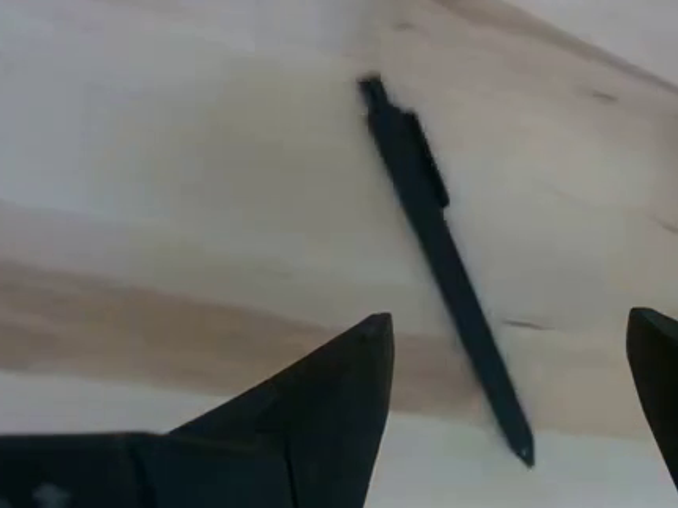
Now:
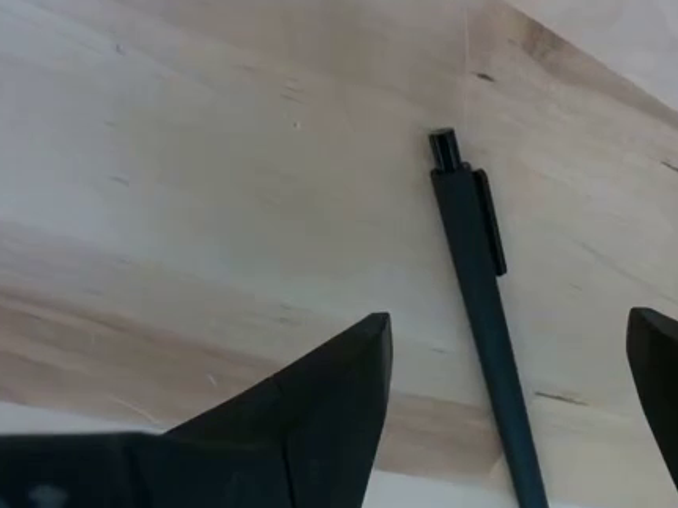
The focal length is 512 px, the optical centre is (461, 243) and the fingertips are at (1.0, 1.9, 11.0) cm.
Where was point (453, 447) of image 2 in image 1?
[430, 382]
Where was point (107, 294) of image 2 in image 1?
[95, 260]
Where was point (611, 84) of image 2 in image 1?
[521, 22]
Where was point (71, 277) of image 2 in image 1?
[60, 246]
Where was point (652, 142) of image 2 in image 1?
[568, 71]
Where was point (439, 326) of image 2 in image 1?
[396, 263]
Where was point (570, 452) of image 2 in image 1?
[545, 379]
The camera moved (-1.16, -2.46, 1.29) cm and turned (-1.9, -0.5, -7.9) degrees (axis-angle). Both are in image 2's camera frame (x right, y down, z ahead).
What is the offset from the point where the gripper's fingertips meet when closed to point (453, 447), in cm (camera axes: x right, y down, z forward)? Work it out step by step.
In image 1: (430, 382)
Lens distortion: small
With the camera's turn undone = (430, 382) rotated by (1.9, 0.5, 7.9) degrees = (417, 359)
Disparity in y = 359 − 447 = -88 px
Pixels from centre = 359 − 243 = 116 px
Depth = (focal length × move down − pixels from centre × move ahead) / disparity = (512 × (-2.46) − 116 × 1.29) / (-88) = (-1259.52 − 149.64) / (-88) = -1409.16 / (-88) = 16.0 cm
Right of the camera = (x − centre x) × depth / focal length = (453 − 461) × 16.0 / 512 = -0.2 cm
Down from the camera = (y − centre y) × depth / focal length = (447 − 243) × 16.0 / 512 = 6.4 cm
From the fingertips = (right, down, depth) − fingertips = (-0.2, 6.4, 16.0) − (1.0, 1.9, 11.0) = (-1.2, 4.5, 5.0) cm
Would the fingertips close on that exact spot? no
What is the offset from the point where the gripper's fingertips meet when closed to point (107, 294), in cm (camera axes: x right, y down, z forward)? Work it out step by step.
In image 1: (95, 260)
Lens distortion: small
With the camera's turn undone = (95, 260) rotated by (1.9, 0.5, 7.9) degrees = (104, 193)
Disparity in y = 193 − 294 = -101 px
Pixels from centre = 193 − 243 = -50 px
Depth = (focal length × move down − pixels from centre × move ahead) / disparity = (512 × (-2.46) − (-50) × 1.29) / (-101) = (-1259.52 − (-64.5)) / (-101) = -1195.02 / (-101) = 11.8 cm
Right of the camera = (x − centre x) × depth / focal length = (107 − 461) × 11.8 / 512 = -8.2 cm
Down from the camera = (y − centre y) × depth / focal length = (294 − 243) × 11.8 / 512 = 1.2 cm
From the fingertips = (right, down, depth) − fingertips = (-8.2, 1.2, 11.8) − (1.0, 1.9, 11.0) = (-9.2, -0.7, 0.8) cm
Would the fingertips close on that exact spot? no
